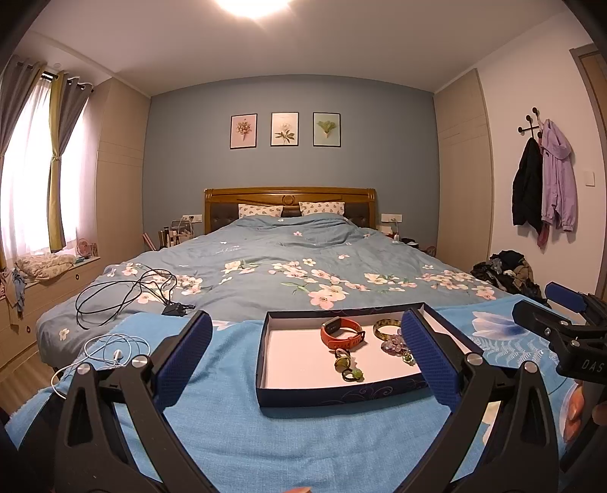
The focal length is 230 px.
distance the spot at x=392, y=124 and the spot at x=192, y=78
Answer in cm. 239.7cm.
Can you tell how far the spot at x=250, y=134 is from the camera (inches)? 89.7in.
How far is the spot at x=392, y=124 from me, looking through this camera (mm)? 2285mm.
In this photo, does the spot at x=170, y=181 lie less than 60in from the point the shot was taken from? No.
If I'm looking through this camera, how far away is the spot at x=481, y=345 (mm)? 281mm.
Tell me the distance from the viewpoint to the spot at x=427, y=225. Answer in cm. 250.7cm.
